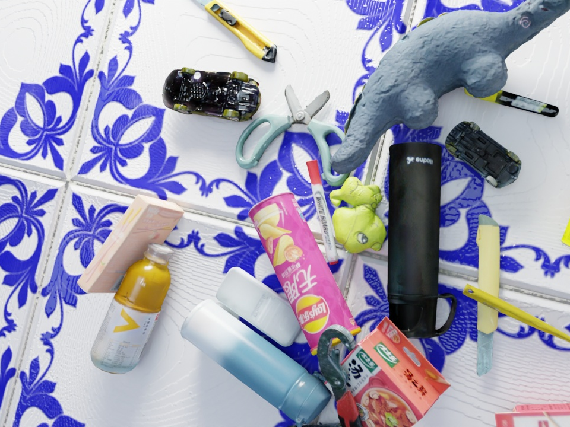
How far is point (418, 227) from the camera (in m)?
0.667
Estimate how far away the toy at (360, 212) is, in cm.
73.7
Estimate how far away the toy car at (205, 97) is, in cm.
80.9
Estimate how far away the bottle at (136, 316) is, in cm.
78.9
